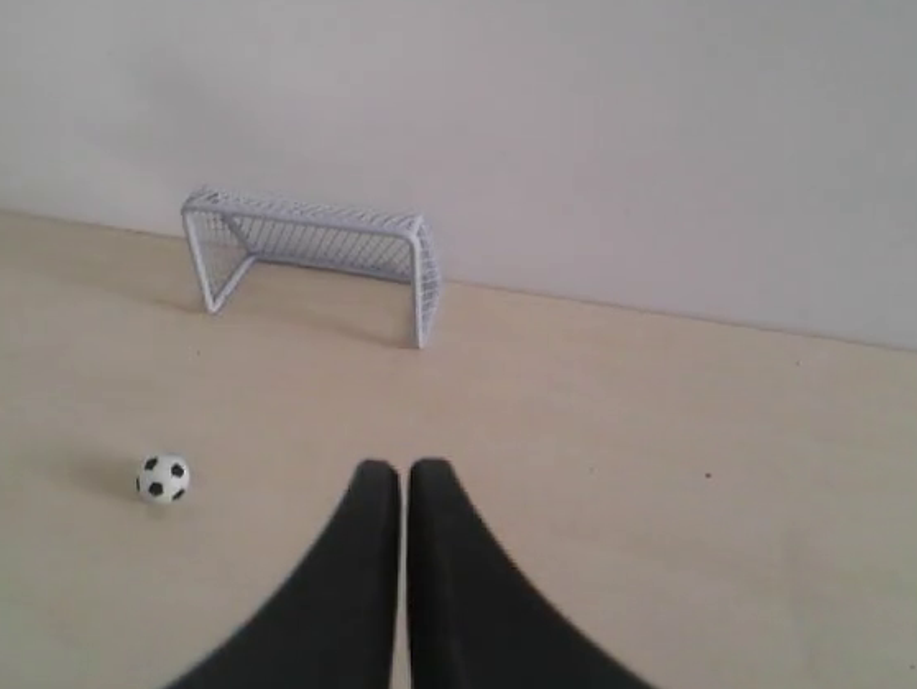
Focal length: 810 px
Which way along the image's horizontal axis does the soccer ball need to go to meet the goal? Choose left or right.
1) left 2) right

2)

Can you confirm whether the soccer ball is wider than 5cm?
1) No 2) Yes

1)

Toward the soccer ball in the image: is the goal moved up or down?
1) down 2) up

1)

